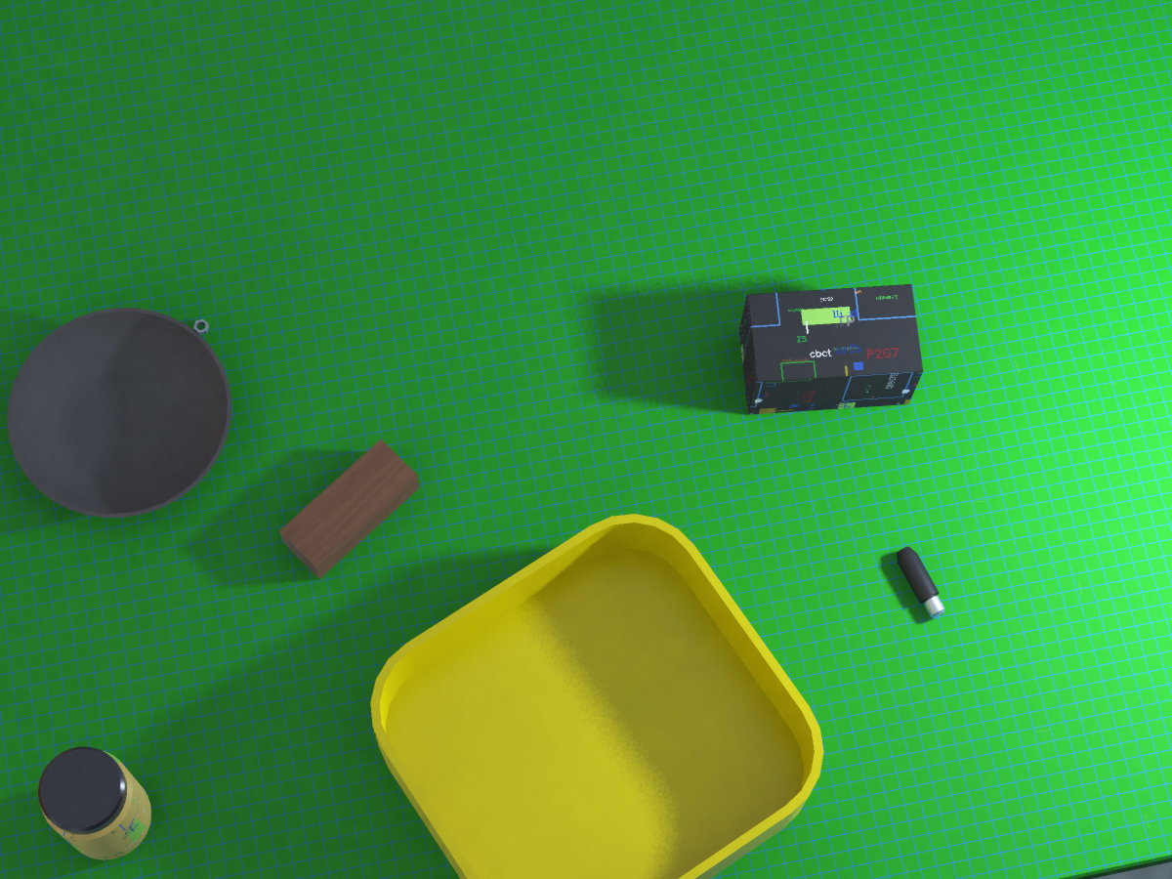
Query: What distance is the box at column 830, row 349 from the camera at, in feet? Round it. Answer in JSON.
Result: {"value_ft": 5}
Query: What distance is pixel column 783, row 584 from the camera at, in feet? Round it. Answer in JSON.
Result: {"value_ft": 6}
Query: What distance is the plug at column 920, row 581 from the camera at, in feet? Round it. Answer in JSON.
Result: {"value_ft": 5}
